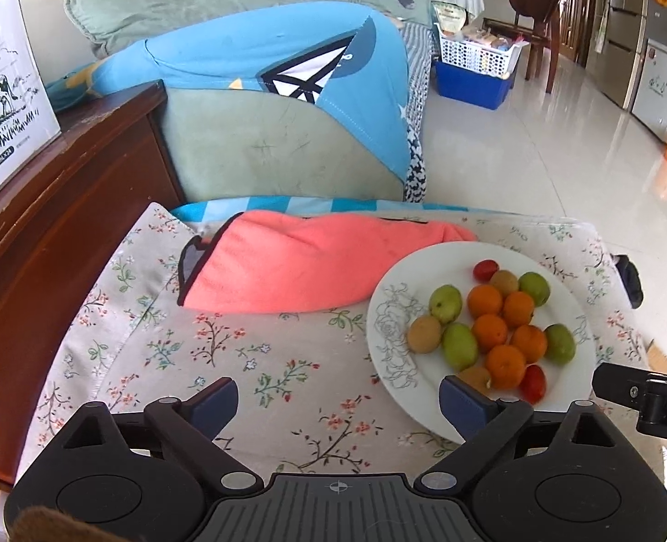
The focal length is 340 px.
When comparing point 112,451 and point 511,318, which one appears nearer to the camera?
point 112,451

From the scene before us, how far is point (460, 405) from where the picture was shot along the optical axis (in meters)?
0.110

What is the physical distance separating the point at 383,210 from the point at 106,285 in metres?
0.322

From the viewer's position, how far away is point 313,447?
0.216 meters

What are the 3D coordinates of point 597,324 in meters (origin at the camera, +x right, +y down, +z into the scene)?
(0.260, 0.047, 0.262)

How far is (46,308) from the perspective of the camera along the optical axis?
243mm

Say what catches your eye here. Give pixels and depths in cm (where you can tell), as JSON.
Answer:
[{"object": "white plate", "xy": [398, 312], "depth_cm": 27.8}, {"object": "dark wooden cabinet", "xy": [41, 220]}, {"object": "folded coral towel", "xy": [303, 266], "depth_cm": 30.6}, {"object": "sofa", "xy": [271, 142], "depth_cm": 39.4}]

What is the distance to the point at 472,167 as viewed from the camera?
3.457 feet

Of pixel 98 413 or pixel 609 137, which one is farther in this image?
pixel 609 137

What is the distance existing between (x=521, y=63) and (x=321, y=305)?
265.1cm

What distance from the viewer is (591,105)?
1744mm

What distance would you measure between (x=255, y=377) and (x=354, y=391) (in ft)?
0.261

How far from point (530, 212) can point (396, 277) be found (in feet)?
2.618

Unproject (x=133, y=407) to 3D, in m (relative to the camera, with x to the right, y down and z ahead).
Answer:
(-0.174, 0.114, 0.241)

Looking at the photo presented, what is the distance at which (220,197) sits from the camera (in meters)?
0.467

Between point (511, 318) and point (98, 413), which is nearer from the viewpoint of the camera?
point (98, 413)

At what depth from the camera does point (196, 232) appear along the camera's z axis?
39.9 cm

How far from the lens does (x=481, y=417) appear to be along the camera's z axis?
93mm
